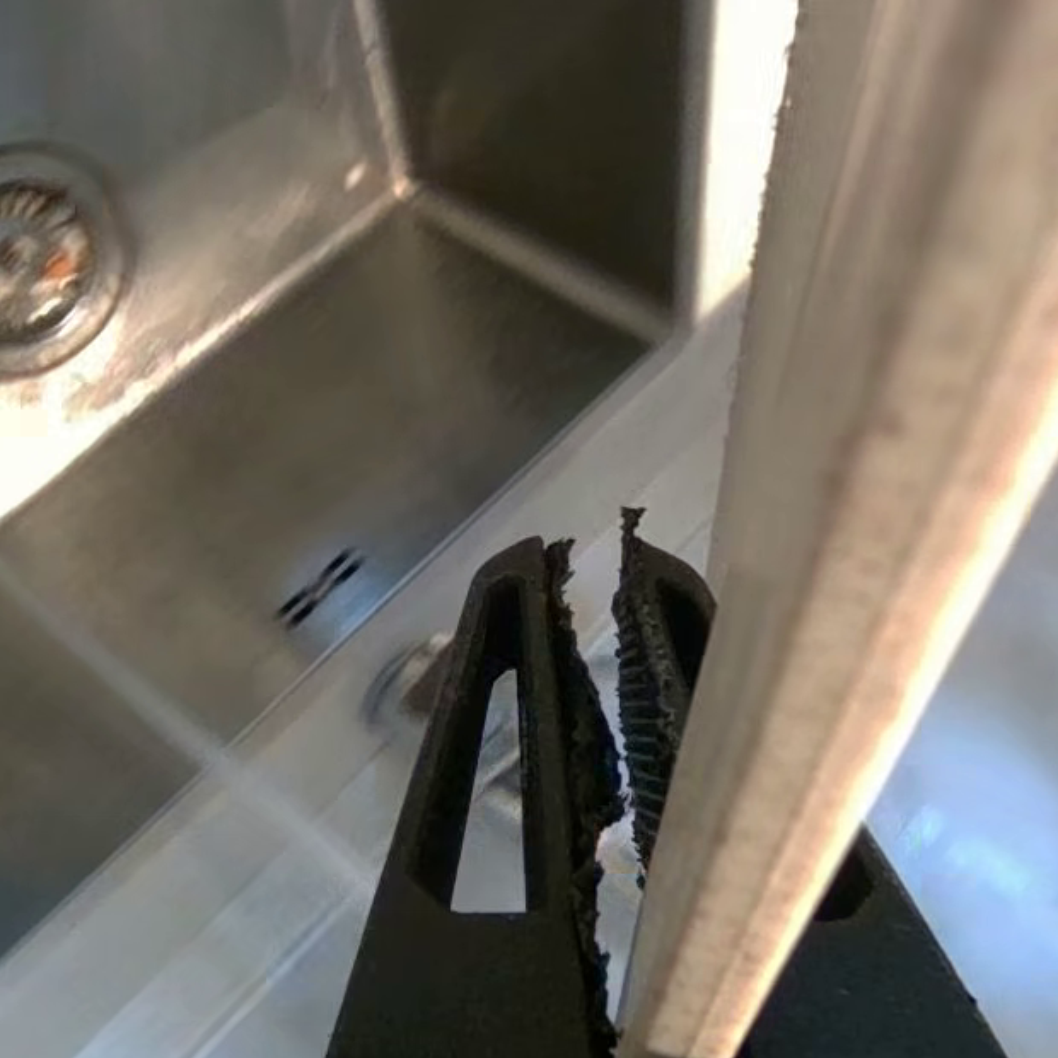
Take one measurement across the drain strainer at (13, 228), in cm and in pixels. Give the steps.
Real span ≈ 11.2 cm
Opposite edges: (13, 145), (13, 374)
Span in pixels = 374 - 145 = 229 px
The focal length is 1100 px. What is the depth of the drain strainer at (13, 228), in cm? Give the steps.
Depth = focal length * real span / span in pixels = 1100 * 11.2 / 229 = 53.8 cm
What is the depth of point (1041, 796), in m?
0.579
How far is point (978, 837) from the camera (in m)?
0.572
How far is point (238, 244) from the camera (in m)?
0.620
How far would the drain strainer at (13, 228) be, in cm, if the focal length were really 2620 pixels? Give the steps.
Depth = focal length * real span / span in pixels = 2620 * 11.2 / 229 = 128.1 cm
